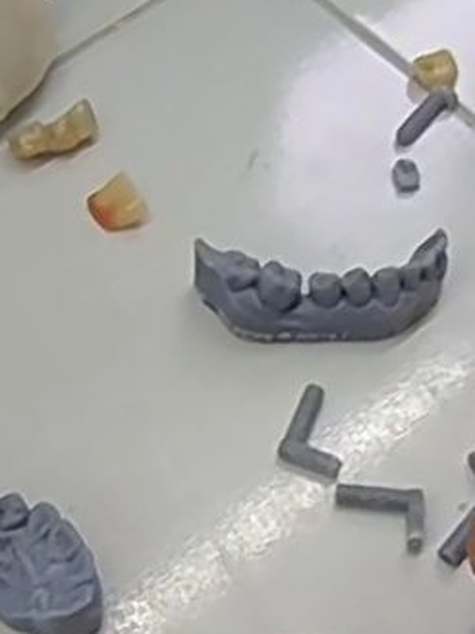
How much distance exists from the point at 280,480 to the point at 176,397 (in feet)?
0.114

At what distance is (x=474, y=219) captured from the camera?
314 mm

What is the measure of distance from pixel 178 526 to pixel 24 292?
78 millimetres

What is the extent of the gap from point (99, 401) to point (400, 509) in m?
0.079

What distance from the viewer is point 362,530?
0.271 m

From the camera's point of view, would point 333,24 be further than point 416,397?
Yes

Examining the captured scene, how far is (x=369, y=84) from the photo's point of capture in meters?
0.341

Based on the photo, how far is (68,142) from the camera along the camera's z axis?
1.050ft

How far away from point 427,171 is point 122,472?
0.124 m

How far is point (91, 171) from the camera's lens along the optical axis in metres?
0.319

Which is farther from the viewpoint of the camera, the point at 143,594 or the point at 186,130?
the point at 186,130

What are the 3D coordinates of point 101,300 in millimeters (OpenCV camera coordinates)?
(-37, -4, 301)

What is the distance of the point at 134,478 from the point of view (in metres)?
0.276

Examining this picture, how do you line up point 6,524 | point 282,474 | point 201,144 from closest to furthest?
1. point 6,524
2. point 282,474
3. point 201,144

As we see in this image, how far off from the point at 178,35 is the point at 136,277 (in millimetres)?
89

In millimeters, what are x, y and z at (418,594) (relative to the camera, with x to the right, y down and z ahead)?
(41, 64, 263)

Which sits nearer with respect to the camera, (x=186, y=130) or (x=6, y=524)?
(x=6, y=524)

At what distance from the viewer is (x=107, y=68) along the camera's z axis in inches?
13.38

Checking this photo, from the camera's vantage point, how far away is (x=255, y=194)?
32.0cm

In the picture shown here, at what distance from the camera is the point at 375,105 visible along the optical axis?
0.337m

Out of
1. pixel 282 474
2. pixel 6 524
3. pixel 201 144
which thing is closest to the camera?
pixel 6 524

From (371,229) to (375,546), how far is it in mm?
91

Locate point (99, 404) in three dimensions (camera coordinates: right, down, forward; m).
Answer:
(-0.035, 0.023, 0.285)
